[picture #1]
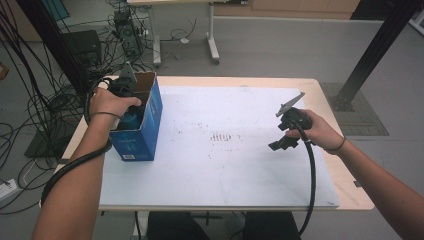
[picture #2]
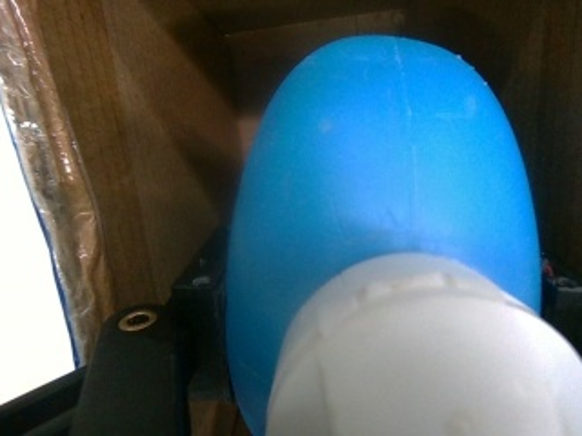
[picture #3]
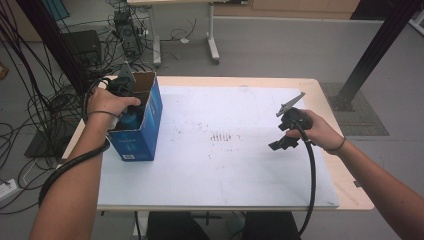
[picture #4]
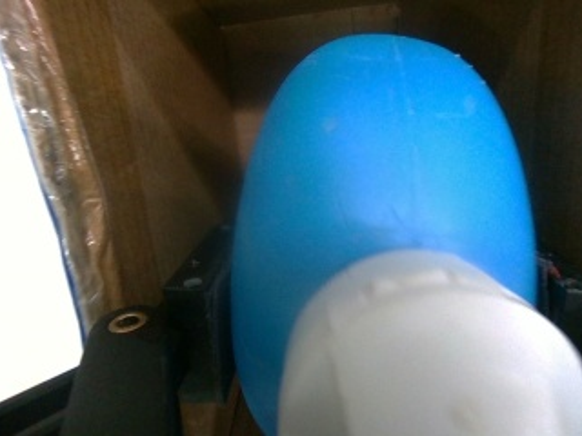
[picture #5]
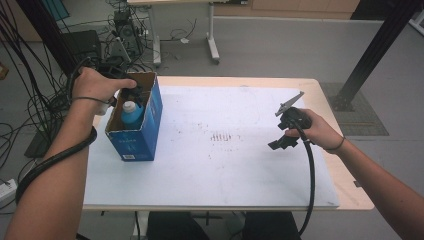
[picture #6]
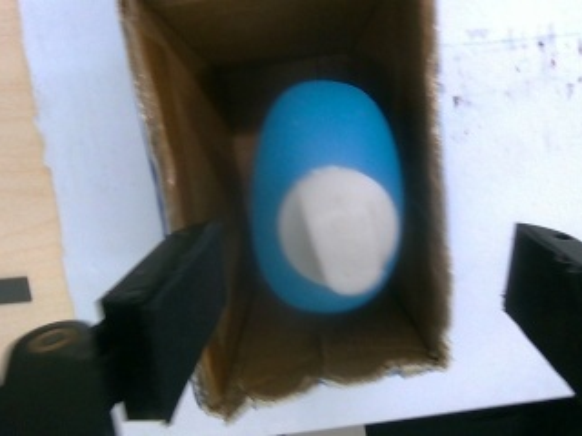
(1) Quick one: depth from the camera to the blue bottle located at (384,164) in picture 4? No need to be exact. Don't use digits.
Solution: sixty-eight millimetres
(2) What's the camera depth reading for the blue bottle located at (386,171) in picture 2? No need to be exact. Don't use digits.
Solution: seventy millimetres
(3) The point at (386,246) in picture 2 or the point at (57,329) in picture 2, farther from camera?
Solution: the point at (57,329) in picture 2
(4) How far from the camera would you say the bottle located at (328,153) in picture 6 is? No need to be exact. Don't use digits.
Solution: one hundred nineteen millimetres
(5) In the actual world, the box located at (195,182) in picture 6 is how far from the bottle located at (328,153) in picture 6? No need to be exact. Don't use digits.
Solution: seventy millimetres
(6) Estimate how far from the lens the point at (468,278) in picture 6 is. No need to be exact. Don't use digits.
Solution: three hundred nine millimetres
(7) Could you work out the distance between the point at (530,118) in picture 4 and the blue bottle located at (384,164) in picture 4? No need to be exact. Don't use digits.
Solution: thirty-four millimetres
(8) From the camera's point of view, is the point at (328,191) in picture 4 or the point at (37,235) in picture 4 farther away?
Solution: the point at (37,235) in picture 4
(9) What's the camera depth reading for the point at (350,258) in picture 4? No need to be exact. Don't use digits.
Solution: sixty-seven millimetres
